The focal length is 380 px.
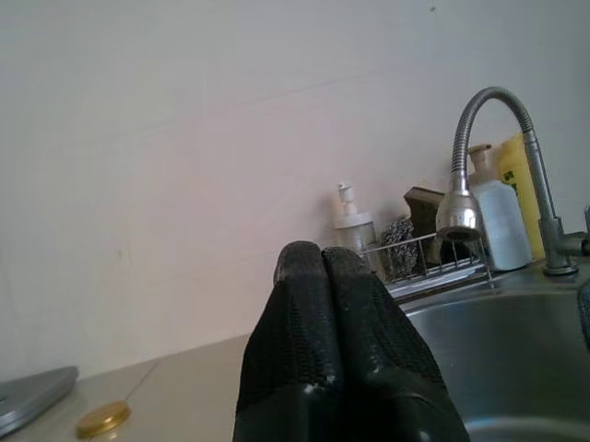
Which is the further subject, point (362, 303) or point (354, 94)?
point (354, 94)

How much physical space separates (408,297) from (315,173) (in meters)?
0.235

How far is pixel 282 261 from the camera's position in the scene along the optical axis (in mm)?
85

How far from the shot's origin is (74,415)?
455 millimetres

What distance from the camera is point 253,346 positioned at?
0.065m

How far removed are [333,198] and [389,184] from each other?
0.306 ft

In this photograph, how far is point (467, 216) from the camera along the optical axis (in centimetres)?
33.7

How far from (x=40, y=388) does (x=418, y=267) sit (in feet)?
1.824

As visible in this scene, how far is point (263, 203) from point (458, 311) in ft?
1.060

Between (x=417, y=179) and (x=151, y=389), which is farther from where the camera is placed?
(x=417, y=179)

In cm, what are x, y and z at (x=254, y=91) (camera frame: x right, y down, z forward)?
(-6.8, -20.7, 60.0)

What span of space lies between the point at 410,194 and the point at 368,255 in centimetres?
10.7

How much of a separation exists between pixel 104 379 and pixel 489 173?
658 millimetres

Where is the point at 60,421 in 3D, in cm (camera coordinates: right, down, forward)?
(-28.2, 23.8, 44.8)

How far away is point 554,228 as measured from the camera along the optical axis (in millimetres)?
492

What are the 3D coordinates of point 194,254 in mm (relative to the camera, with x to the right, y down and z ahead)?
(-163, 53, 601)

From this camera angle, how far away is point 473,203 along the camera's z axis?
1.131ft

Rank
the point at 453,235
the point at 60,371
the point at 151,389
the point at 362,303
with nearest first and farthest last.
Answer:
the point at 362,303, the point at 453,235, the point at 151,389, the point at 60,371

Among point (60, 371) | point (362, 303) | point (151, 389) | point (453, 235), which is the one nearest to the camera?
point (362, 303)

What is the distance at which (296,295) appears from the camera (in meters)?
0.068

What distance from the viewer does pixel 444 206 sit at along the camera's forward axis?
354 mm

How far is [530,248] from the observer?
545 millimetres

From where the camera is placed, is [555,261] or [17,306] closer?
[555,261]
